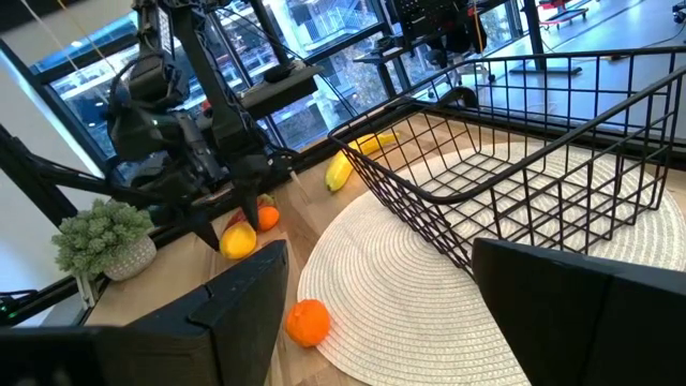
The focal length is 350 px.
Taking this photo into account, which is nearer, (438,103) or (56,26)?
(438,103)

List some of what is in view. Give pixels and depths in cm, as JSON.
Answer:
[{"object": "orange", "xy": [268, 218], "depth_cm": 57.9}]

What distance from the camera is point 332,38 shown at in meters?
3.317

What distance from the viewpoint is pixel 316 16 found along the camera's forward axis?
3.219 meters

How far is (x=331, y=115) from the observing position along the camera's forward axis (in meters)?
3.532

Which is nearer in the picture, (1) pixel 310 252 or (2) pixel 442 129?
(1) pixel 310 252

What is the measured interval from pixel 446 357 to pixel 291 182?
534 mm

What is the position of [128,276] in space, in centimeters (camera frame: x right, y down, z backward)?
(-41.2, 15.2, -64.0)

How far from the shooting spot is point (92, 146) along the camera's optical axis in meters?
3.256

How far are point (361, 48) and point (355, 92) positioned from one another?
41.9 cm

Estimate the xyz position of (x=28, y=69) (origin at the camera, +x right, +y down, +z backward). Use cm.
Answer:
(-271.9, -105.6, -291.3)

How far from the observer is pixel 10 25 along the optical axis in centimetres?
279.5

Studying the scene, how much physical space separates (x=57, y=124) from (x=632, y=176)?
3.938 m

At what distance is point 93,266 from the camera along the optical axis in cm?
59.4

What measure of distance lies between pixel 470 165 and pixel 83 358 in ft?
1.621

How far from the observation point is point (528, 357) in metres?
0.079

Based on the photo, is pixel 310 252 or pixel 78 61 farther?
pixel 78 61

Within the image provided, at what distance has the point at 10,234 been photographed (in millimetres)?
2473
